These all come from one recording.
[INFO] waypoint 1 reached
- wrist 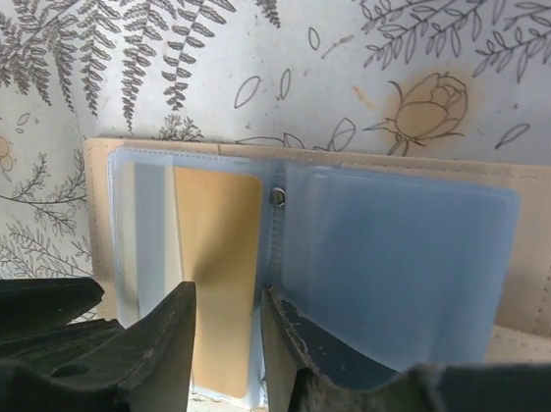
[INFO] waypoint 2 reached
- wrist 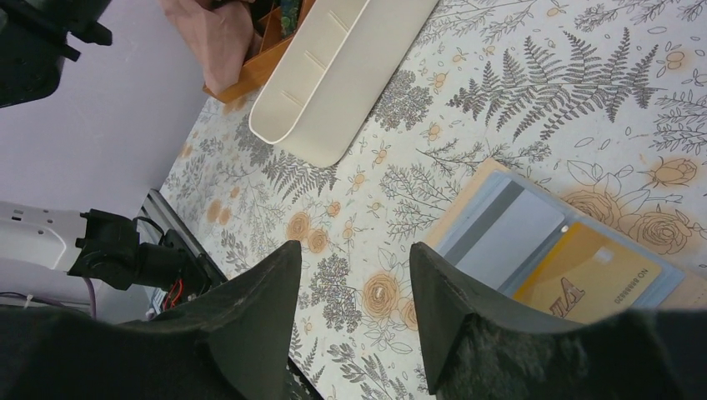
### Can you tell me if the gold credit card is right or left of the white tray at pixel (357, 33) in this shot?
right

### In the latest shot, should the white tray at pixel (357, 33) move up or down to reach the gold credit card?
down

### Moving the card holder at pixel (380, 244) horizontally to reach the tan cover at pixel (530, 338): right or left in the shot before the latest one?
right

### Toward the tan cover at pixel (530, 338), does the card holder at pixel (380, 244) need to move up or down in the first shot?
down

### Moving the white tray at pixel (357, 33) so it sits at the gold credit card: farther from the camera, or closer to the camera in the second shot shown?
closer

